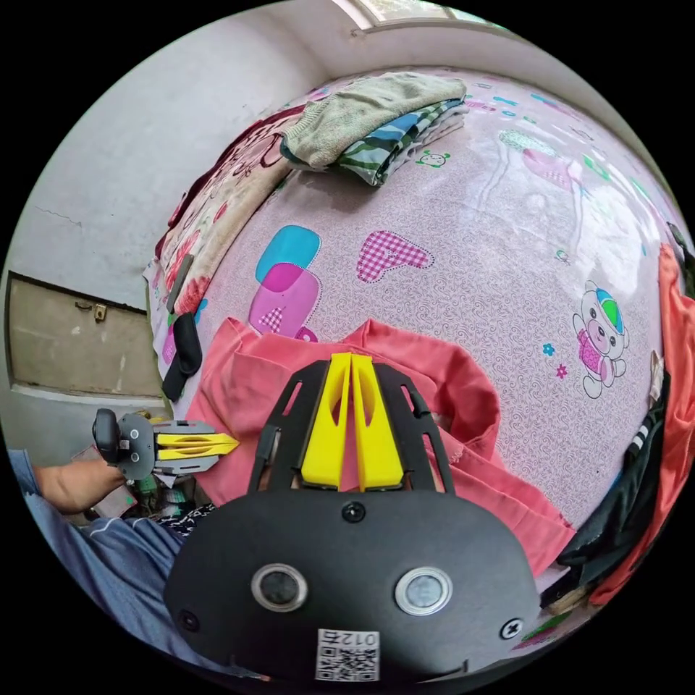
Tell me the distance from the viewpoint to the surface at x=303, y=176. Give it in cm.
roughly 44 centimetres
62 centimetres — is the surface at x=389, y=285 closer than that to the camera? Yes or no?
yes
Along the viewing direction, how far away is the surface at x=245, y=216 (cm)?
roughly 49 centimetres
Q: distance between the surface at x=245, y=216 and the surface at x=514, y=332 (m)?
roughly 0.71 metres
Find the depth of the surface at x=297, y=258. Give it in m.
roughly 0.37 metres
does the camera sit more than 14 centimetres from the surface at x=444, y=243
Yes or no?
yes
